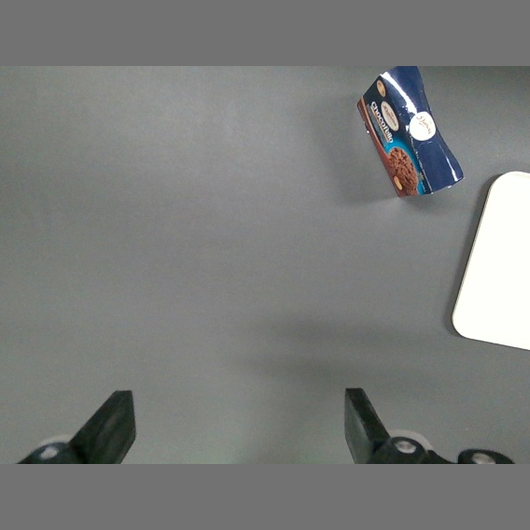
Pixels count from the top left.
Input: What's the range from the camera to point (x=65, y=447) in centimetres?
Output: 10.6 cm.
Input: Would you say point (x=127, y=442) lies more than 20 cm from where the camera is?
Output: Nope.
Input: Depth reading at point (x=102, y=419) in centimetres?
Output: 12.3 cm.
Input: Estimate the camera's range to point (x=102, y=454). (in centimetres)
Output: 11.8 cm.
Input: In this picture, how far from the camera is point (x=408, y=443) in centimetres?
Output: 10.2 cm.
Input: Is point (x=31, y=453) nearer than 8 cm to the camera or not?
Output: Nope.
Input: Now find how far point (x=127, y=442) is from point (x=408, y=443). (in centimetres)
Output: 10.4 cm.
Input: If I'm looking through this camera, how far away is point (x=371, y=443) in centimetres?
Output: 11.2 cm.
